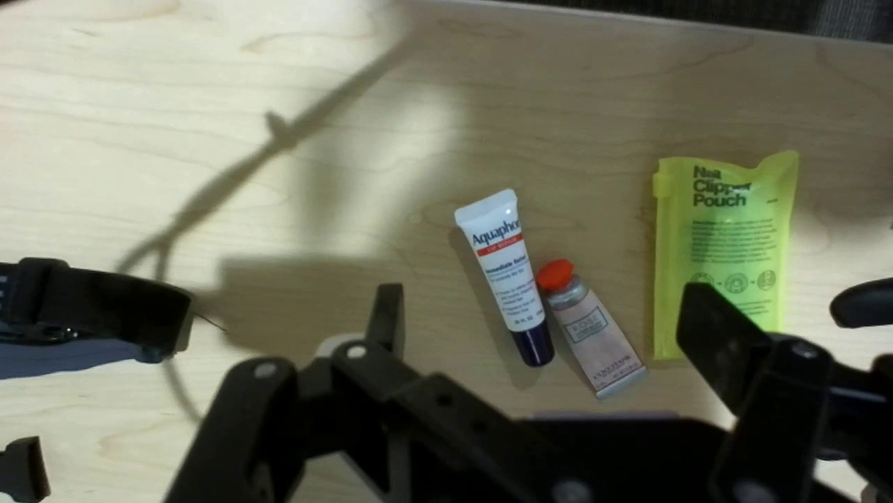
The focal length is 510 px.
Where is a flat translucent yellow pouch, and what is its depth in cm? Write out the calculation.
Location: (725, 237)
Endpoints: (655, 256), (786, 255)
Span in pixels = √((786 - 655)² + (256 - 255)²) = 131 px
Physical span ≈ 5.7 cm
Distance = focal length × physical span / span in pixels = 510 × 5.7 / 131 = 22.2 cm
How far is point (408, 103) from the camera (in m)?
0.224
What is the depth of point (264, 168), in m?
0.229
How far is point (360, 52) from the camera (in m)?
0.217
